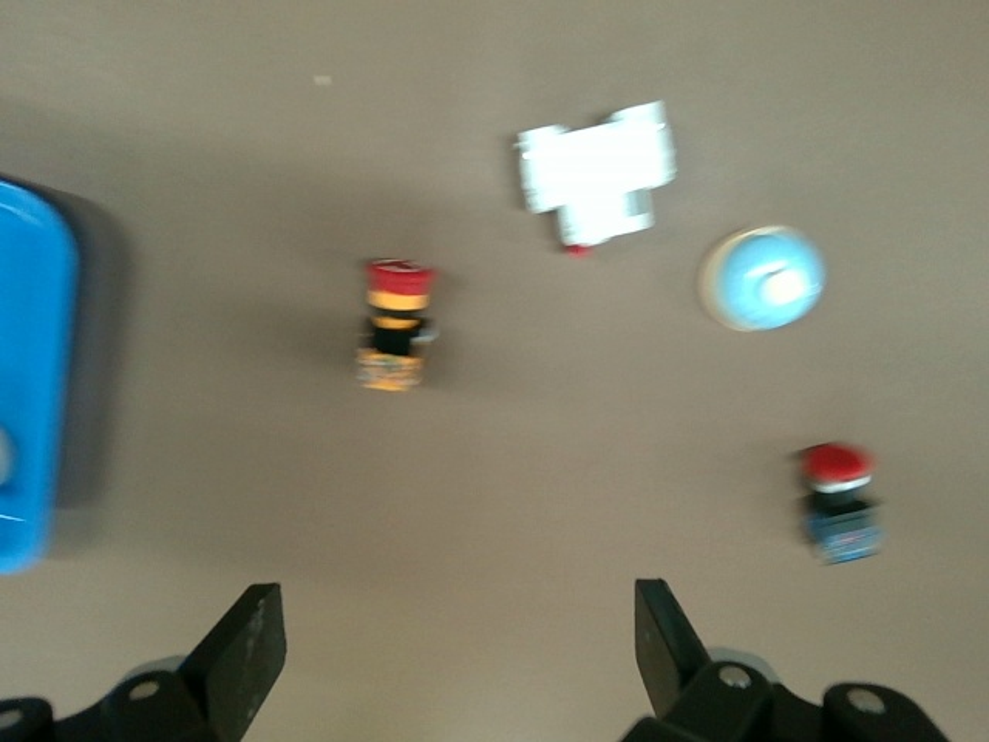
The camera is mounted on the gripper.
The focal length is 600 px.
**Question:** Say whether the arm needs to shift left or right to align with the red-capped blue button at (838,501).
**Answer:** Confirmed: right.

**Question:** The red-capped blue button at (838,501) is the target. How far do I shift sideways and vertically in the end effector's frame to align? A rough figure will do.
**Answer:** Go 24 cm to the right and 5 cm down.

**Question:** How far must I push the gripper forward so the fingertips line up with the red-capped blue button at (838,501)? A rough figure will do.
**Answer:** 23 cm more.

